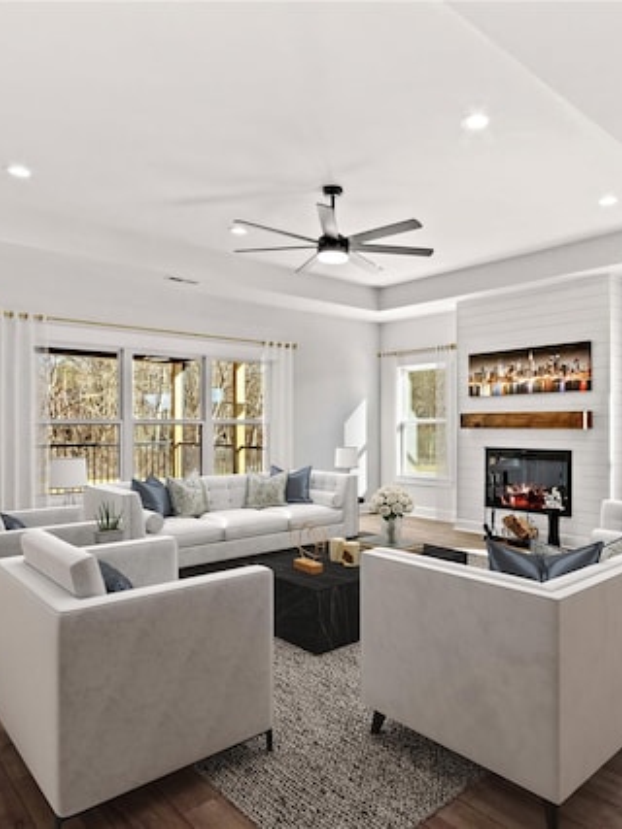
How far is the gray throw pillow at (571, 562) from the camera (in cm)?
222.5
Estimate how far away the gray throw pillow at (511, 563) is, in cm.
218.2
